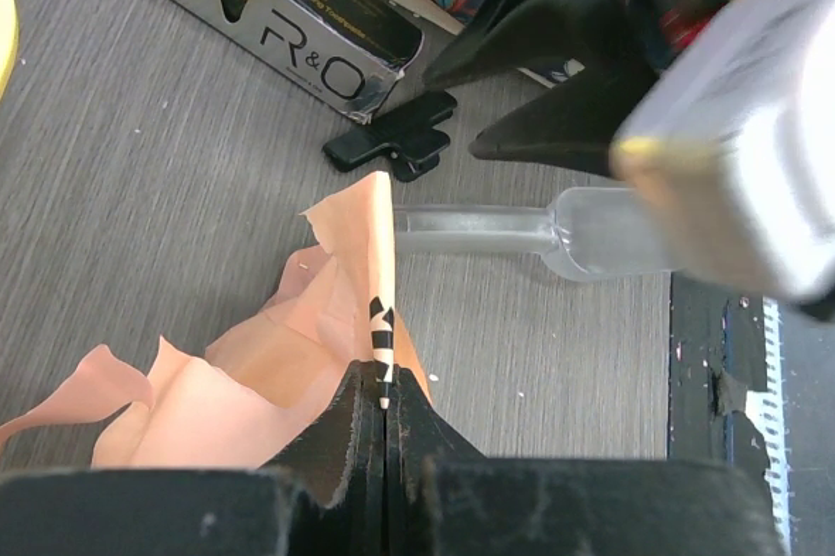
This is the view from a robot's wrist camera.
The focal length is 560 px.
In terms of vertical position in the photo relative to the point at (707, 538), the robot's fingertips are further up.
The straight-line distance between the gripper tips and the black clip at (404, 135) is 9 inches.
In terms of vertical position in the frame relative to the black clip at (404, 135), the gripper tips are further down.
